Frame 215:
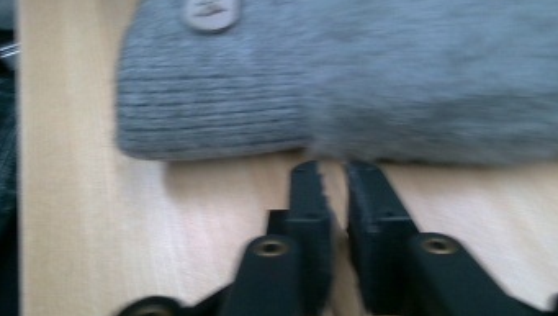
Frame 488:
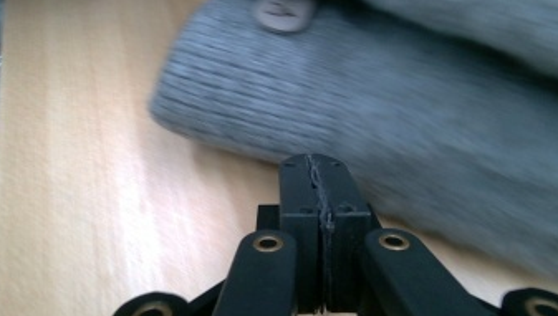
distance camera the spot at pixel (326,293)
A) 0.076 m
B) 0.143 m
A
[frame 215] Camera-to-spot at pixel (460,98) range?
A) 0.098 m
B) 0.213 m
A
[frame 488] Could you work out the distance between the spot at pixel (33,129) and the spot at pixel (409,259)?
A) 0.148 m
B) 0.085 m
A
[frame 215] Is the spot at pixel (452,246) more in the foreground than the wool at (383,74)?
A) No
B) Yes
B
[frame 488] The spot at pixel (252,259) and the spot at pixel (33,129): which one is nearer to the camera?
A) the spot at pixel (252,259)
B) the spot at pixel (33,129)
A
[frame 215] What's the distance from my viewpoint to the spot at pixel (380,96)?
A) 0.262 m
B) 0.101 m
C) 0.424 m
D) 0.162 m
B
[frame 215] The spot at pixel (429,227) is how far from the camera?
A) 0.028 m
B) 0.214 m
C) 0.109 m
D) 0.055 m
C
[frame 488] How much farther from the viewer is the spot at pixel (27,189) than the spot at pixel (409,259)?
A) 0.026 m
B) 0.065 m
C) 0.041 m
B
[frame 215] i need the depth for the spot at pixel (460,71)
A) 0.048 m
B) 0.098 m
B
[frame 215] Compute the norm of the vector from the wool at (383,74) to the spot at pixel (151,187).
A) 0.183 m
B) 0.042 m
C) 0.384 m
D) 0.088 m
D
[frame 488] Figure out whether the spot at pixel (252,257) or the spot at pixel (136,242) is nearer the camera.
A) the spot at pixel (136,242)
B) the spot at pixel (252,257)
B
